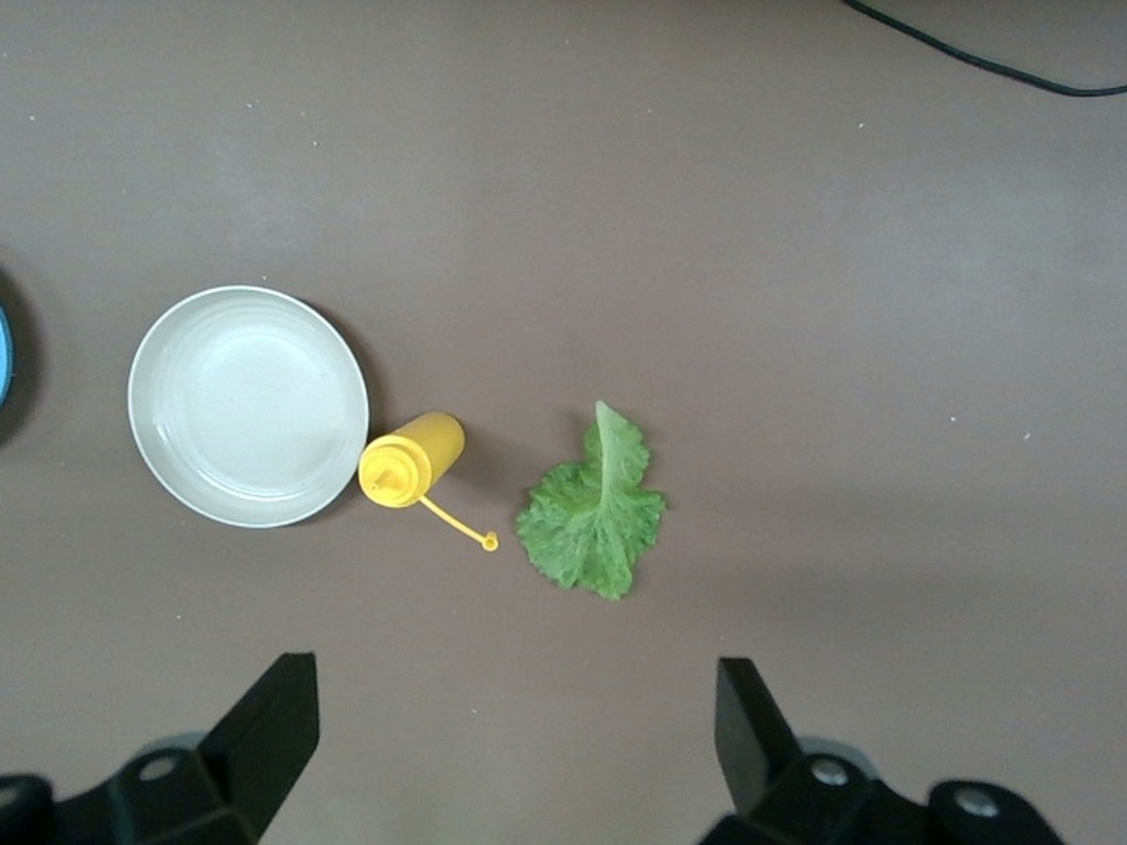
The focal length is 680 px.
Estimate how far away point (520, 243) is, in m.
0.55
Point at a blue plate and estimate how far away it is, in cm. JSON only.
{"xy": [6, 333], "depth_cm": 55.3}
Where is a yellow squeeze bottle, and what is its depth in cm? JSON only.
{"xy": [409, 458], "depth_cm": 42.7}
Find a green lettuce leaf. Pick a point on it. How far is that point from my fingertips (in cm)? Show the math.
Where the fingertips would meet: at (523, 673), depth ~ 16.4 cm
Green lettuce leaf: at (589, 520), depth ~ 56.2 cm
Ahead = object depth - fingertip depth = 56.2 - 16.4 = 39.8 cm
Right of the fingertips ~ 2.8 cm
Down from the fingertips ~ 1.8 cm
Distance = sqrt(ahead**2 + right**2 + down**2) = sqrt(39.8**2 + 2.8**2 + 1.8**2) = 39.9 cm
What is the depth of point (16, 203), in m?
0.56
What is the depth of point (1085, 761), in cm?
60.4
